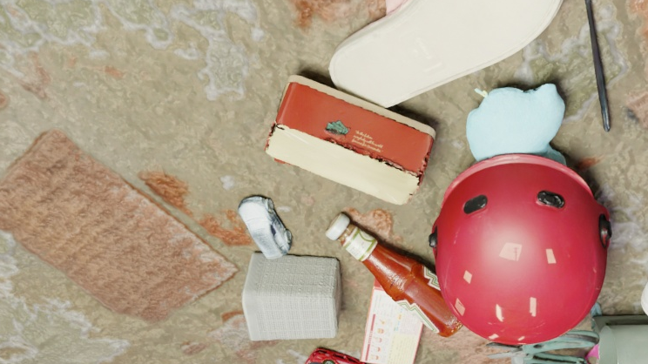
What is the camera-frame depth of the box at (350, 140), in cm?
85.4
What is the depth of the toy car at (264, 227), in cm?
99.2
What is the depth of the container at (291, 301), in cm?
103.5
